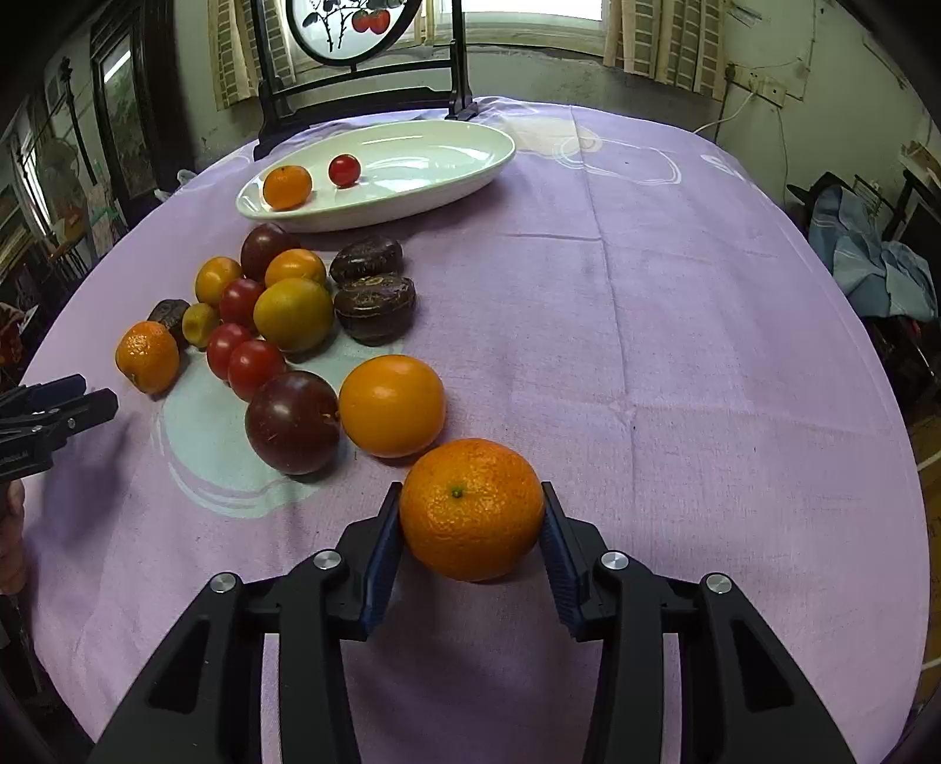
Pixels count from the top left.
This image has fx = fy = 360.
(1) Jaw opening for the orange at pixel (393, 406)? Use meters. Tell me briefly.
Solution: Edge to edge, the orange at pixel (393, 406) spans 0.037 m.
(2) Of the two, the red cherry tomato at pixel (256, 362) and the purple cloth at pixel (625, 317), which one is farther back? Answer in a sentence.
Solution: Between the red cherry tomato at pixel (256, 362) and the purple cloth at pixel (625, 317), the more distant from the lens is the purple cloth.
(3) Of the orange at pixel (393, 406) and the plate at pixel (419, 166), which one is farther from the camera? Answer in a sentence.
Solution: As for the plate at pixel (419, 166) and the orange at pixel (393, 406), the farther away is the plate.
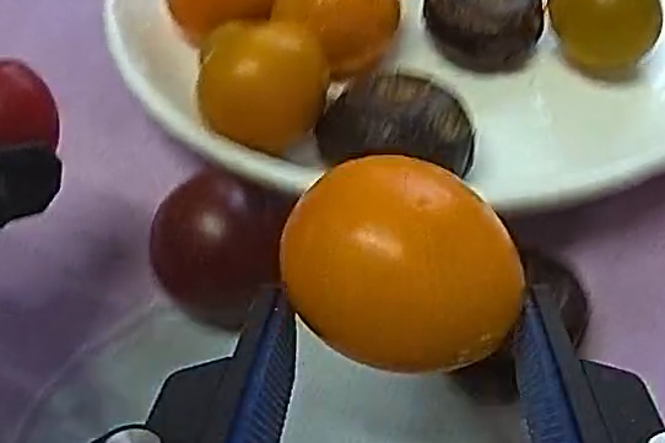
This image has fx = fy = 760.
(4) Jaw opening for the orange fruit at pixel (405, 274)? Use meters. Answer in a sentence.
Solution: Edge to edge, the orange fruit at pixel (405, 274) spans 0.038 m.
